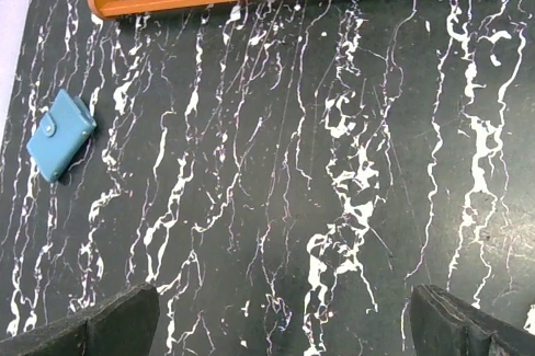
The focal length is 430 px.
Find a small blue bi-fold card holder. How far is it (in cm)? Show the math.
Position in the image: (68, 124)
Edges: (38, 167), (82, 102)
Apparent size = √((82 − 38)² + (167 − 102)²) = 78 px
Actual size ≈ 10.8 cm
Depth = focal length × actual size ÷ apparent size = 430 × 10.8 ÷ 78 = 59.5 cm
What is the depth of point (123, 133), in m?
0.540
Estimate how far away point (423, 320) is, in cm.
13.3
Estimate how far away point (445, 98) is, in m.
0.362
